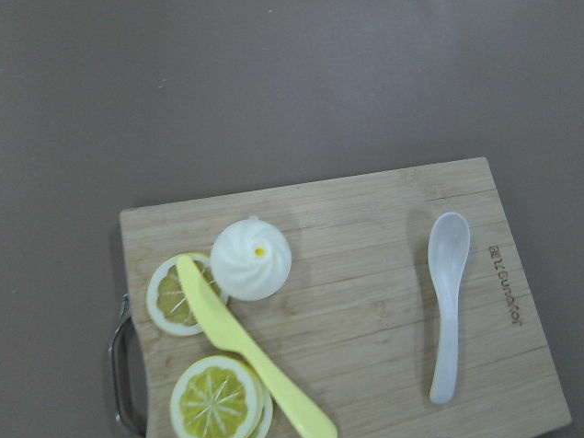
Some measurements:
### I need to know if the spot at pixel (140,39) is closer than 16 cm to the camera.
no

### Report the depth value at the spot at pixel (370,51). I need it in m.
The camera is 0.431 m from the spot at pixel (370,51).

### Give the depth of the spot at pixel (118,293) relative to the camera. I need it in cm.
Approximately 31.9 cm.

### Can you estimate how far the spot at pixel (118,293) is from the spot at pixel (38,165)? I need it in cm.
Around 11.9 cm, point to point.

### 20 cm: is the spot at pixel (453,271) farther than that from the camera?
yes

